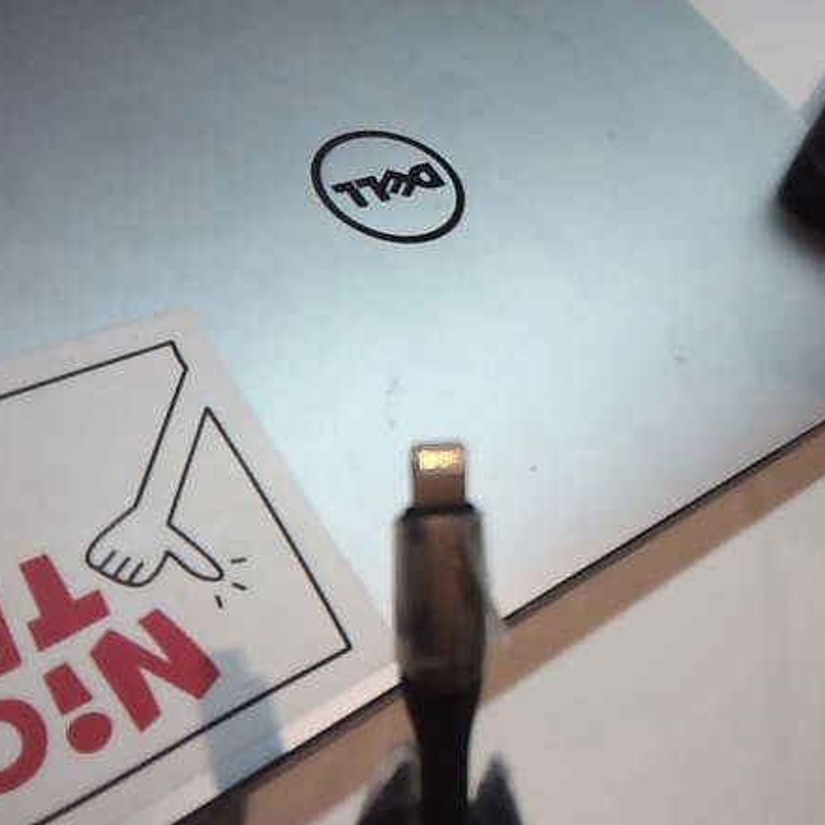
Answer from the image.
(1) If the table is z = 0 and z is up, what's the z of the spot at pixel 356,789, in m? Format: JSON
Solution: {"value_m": 0.000}
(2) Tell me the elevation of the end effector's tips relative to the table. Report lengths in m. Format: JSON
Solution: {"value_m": 0.080}
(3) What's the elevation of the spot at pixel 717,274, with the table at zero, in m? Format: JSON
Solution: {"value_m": 0.020}
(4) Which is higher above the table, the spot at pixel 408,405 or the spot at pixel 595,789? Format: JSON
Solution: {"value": "spot at pixel 408,405"}
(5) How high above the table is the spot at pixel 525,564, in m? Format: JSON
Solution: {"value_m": 0.020}
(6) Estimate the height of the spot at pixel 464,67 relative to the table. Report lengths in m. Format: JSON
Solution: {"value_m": 0.020}
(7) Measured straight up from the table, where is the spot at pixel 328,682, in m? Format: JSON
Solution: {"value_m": 0.020}
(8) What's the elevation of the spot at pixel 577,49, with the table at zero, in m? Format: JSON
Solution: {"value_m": 0.020}
